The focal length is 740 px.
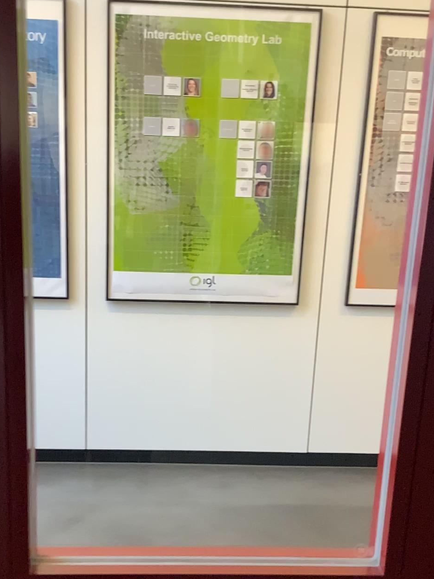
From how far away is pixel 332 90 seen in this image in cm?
339

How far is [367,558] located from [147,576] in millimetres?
267

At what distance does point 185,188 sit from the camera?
11.2 feet

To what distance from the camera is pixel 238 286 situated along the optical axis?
349cm

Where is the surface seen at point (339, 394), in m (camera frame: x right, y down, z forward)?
(0.61, 0.52, 3.70)

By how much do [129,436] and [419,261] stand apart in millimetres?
2994

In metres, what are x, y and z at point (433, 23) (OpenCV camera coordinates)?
(0.21, -0.26, 0.76)

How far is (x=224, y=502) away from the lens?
3.32 meters

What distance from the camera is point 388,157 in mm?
3466

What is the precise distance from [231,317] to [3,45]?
2.90 m

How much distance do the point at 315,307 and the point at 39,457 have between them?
1.50 metres

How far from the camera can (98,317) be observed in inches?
133

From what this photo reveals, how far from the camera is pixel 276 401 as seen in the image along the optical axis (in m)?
3.67

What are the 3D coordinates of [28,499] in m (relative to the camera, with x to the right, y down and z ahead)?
(-0.41, 0.45, 1.57)

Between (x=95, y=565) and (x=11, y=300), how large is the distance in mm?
324

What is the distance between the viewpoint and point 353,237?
139 inches

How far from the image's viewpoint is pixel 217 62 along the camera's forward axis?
3318 mm
